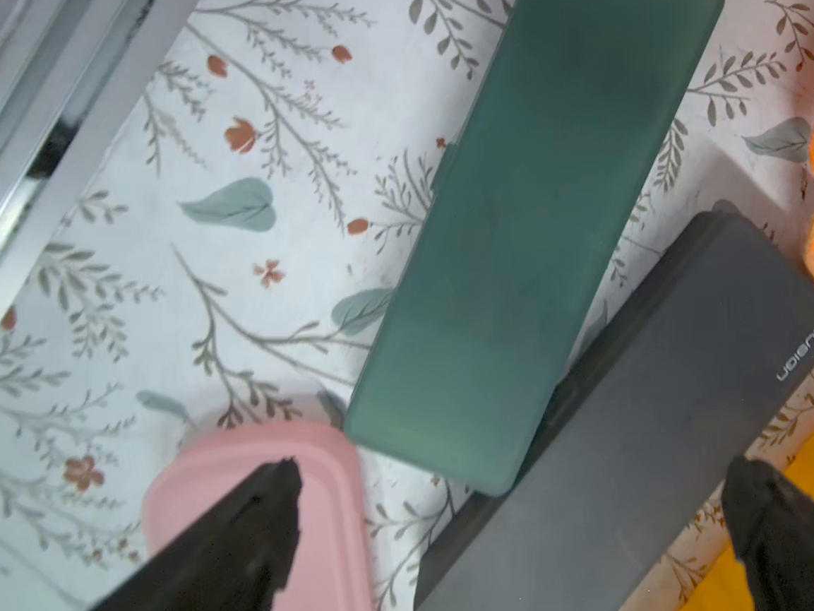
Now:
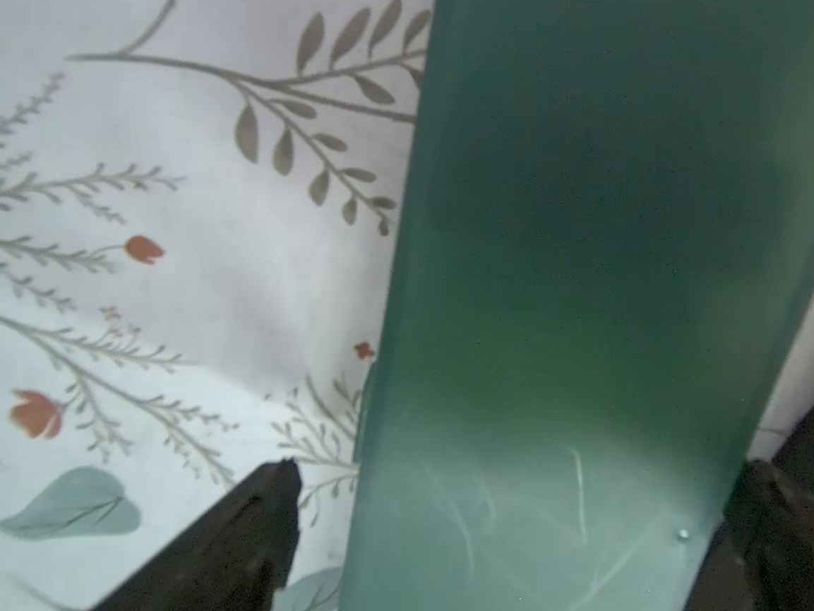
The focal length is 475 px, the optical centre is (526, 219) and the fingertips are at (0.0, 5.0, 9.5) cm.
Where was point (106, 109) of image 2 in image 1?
out of view
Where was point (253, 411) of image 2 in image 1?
[368, 165]
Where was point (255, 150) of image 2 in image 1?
[417, 18]
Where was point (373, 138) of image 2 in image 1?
[476, 27]
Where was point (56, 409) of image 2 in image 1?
[254, 135]
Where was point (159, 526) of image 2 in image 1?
[283, 232]
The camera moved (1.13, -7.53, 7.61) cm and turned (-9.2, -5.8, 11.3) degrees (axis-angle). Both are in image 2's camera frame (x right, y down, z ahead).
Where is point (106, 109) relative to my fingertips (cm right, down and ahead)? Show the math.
Same point in image 1: out of view, so can't triangulate
Depth ~ 8.3 cm
Right of the camera = (x - centre x) * depth / focal length = (106 - 526) * 8.3 / 475 = -7.3 cm
Down from the camera = (y - centre y) * depth / focal length = (109 - 219) * 8.3 / 475 = -1.9 cm
From the fingertips = (right, down, depth) - fingertips = (-7.3, -1.9, 8.3) - (0.0, 5.0, 9.5) = (-7.3, -6.9, -1.2) cm
If I closed now, would that point be between the fingertips? no
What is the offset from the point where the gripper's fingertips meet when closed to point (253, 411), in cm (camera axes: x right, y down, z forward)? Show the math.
Same point in image 1: (368, 165)
Lens distortion: small
With the camera's turn undone = (368, 165) rotated by (9.2, 5.8, -11.3) degrees = (401, 117)
Disparity in y = 117 - 411 = -294 px
Pixels from centre = 117 - 219 = -102 px
Depth = (focal length * move down - pixels from centre * move ahead) / disparity = (475 * (-7.53) - (-102) * 7.61) / (-294) = (-3576.75 - (-776.22)) / (-294) = -2800.53 / (-294) = 9.5 cm
Right of the camera ~ -5.4 cm
Down from the camera ~ 3.6 cm
From the fingertips = (right, down, depth) - fingertips = (-5.4, 3.6, 9.5) - (0.0, 5.0, 9.5) = (-5.4, -1.4, 0.0) cm
If I closed now, would that point be between the fingertips? no
